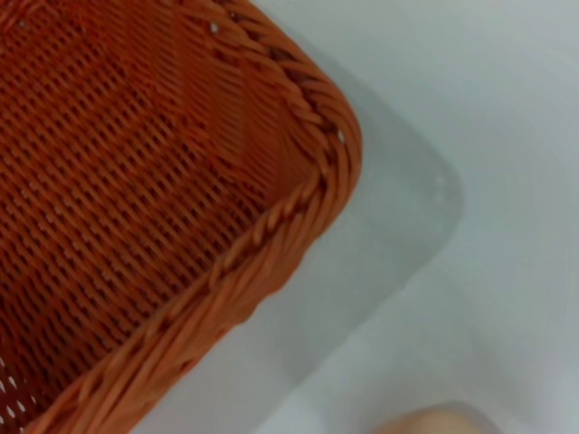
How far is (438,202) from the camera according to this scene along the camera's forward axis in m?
0.293

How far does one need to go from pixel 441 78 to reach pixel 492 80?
1.08 inches

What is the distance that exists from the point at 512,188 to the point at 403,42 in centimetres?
11.1

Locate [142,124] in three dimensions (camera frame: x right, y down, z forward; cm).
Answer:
(-9.2, -5.7, 33.2)

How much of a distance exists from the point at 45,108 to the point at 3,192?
0.195ft

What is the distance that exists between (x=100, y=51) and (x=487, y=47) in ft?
0.782

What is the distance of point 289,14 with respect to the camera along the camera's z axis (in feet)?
1.158

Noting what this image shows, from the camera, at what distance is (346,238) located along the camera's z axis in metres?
0.297

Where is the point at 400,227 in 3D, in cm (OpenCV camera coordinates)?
(5.6, 0.5, 29.3)

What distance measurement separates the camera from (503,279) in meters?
0.273

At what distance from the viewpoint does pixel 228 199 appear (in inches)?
11.96

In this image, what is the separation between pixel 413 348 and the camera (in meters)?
0.270

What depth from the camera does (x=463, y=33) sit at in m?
0.324

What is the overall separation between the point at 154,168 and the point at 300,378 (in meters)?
0.145

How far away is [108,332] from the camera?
291 millimetres

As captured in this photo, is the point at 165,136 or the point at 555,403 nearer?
the point at 555,403

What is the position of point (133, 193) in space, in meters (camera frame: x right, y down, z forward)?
(-0.093, -0.014, 0.316)

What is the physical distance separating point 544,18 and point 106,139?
265mm

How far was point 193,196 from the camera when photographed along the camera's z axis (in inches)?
12.13
